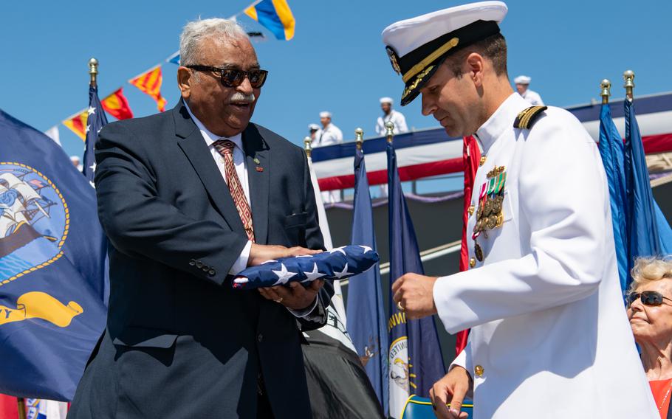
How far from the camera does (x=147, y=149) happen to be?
7.43 feet

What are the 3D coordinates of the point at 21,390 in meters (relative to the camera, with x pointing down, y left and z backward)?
(0.92, 1.60, -3.83)

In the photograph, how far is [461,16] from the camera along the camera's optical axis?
6.52 feet

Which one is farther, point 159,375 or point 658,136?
point 658,136

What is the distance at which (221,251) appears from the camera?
2.07 m

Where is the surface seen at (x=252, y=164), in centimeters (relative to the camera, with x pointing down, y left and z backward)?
(-14, 27, -245)

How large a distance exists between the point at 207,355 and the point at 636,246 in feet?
11.8

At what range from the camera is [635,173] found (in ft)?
16.9

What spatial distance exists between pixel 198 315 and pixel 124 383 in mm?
275

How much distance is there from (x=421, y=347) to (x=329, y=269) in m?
3.84

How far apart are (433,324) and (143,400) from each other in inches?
150

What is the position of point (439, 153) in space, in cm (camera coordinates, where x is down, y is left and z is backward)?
(-59, -107, -786)

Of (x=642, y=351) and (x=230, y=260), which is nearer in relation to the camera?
(x=230, y=260)

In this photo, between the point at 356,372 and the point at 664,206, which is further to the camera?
the point at 664,206

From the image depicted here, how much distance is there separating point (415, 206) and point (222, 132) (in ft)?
22.5

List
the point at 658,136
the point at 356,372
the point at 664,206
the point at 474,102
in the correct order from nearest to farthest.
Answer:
the point at 474,102, the point at 356,372, the point at 658,136, the point at 664,206

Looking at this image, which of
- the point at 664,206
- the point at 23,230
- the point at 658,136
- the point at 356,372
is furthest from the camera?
the point at 664,206

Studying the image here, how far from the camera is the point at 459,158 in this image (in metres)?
7.84

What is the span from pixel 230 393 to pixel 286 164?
0.80m

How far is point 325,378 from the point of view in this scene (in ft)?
9.40

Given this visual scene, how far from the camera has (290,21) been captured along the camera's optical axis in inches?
310

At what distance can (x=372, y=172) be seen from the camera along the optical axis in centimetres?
831

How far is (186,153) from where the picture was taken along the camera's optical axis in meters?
2.32
